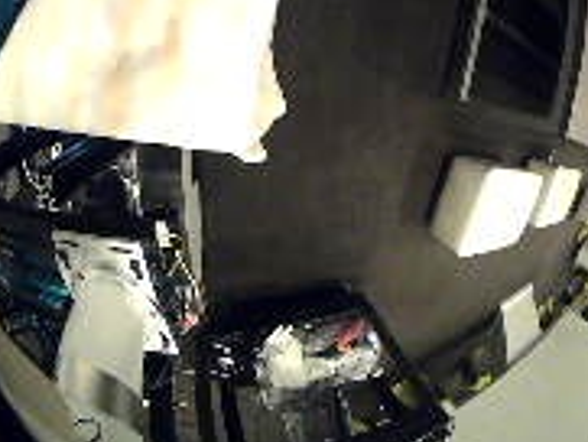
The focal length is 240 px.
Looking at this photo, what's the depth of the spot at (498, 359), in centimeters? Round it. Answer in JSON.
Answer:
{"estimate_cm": 198}
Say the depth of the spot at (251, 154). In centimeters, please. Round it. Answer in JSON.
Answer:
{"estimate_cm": 42}
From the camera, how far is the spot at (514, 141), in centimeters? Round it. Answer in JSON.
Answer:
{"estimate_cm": 105}
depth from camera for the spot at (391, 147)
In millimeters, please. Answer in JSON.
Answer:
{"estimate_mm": 945}
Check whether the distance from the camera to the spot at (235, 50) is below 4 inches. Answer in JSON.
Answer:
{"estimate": false}
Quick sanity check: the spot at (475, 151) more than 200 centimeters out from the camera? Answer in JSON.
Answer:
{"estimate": false}
